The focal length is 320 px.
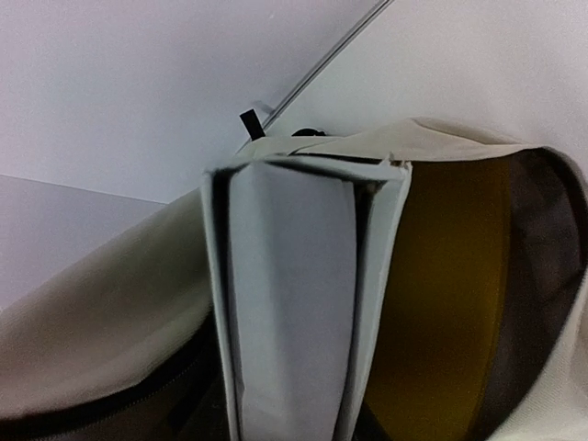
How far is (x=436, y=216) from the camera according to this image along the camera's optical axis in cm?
20.3

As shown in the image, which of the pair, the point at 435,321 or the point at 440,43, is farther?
the point at 440,43

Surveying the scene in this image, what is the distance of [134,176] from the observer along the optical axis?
0.705m

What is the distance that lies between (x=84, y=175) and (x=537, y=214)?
842 mm

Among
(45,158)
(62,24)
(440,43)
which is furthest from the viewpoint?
(45,158)

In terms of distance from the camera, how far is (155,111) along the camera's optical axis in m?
0.511

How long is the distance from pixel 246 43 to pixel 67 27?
269 mm

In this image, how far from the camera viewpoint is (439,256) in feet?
0.646

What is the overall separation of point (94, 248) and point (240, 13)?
64.5 cm

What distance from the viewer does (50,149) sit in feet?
1.814

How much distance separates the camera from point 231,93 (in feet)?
1.623

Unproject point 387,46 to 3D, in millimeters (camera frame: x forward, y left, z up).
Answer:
(300, -110, 192)

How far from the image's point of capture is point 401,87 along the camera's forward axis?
27.8cm

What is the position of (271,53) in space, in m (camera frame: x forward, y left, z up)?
(0.425, 0.023, 0.248)

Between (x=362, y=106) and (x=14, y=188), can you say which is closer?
(x=362, y=106)

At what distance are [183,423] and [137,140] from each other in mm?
625

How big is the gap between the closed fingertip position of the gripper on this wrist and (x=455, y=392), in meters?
0.145

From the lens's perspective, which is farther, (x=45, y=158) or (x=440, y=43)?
(x=45, y=158)

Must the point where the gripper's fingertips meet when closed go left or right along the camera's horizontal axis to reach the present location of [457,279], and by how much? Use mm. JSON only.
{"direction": "right", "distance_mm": 111}

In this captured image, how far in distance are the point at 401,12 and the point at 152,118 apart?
1.469 ft

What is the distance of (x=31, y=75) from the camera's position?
0.369m

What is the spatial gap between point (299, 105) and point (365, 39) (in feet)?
0.457

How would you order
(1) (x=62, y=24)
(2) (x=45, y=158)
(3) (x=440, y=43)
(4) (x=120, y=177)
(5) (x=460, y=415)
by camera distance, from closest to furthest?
(5) (x=460, y=415), (3) (x=440, y=43), (1) (x=62, y=24), (2) (x=45, y=158), (4) (x=120, y=177)

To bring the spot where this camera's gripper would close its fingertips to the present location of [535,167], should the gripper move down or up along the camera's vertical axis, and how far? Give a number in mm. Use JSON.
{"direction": "up", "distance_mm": 85}

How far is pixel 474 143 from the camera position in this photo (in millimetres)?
194

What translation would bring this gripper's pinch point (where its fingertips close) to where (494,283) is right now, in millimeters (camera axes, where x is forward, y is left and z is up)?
(78, -131, 11)

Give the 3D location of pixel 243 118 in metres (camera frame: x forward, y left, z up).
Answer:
(0.518, 0.074, 0.176)
